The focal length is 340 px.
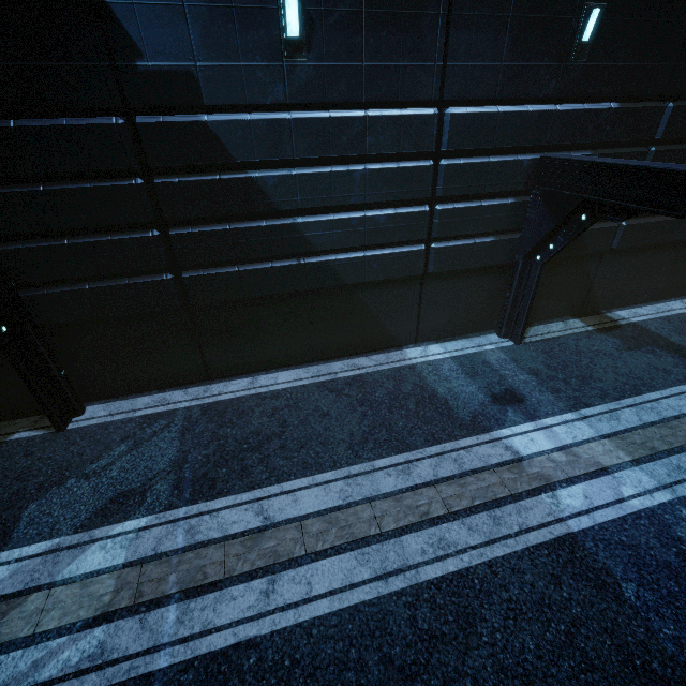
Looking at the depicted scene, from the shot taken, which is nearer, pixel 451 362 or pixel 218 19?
pixel 218 19

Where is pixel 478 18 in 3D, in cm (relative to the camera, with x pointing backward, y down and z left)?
(-660, -624, -261)

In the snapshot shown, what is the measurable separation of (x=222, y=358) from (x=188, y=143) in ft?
16.0

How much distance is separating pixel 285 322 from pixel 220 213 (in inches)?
118

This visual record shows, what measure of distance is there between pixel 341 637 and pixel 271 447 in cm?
352

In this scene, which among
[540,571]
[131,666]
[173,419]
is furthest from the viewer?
[173,419]

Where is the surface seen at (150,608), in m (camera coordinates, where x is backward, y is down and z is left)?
(-4.91, 3.79, 2.75)

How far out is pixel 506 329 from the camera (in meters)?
10.4

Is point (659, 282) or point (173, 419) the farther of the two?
point (659, 282)

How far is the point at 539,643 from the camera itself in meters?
4.43

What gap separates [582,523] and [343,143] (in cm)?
817

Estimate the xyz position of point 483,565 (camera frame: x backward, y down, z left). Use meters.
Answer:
(-5.22, 3.39, -2.15)

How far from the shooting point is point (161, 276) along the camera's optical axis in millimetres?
7367

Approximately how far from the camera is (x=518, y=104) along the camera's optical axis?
7.80m

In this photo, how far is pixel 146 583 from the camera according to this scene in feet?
16.8

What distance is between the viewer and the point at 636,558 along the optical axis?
206 inches

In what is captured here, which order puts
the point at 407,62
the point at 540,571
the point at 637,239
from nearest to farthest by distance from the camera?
the point at 540,571 < the point at 407,62 < the point at 637,239

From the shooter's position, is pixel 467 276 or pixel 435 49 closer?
pixel 435 49

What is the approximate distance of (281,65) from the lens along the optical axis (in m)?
6.20

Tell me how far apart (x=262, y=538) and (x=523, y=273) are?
8.96 m

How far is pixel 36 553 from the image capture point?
18.3 feet

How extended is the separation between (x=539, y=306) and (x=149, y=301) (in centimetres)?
1105

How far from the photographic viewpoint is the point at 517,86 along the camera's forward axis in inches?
291
